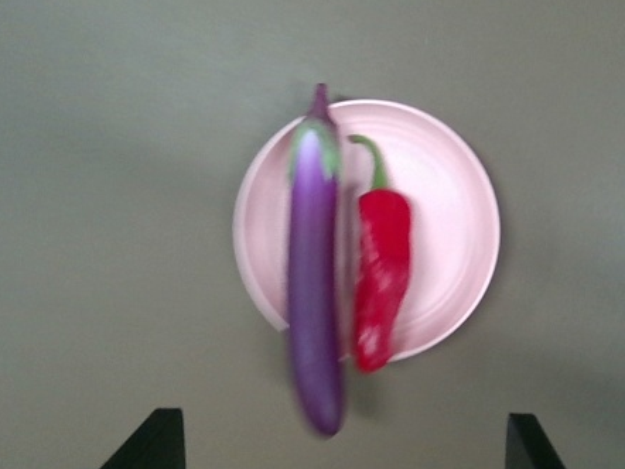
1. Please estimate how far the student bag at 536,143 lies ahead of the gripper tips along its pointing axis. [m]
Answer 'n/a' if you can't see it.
n/a
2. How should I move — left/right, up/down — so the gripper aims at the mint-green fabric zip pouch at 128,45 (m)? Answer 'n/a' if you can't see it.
n/a
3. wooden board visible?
no
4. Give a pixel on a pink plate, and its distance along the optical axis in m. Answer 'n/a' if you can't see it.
453,190, 0.420 meters
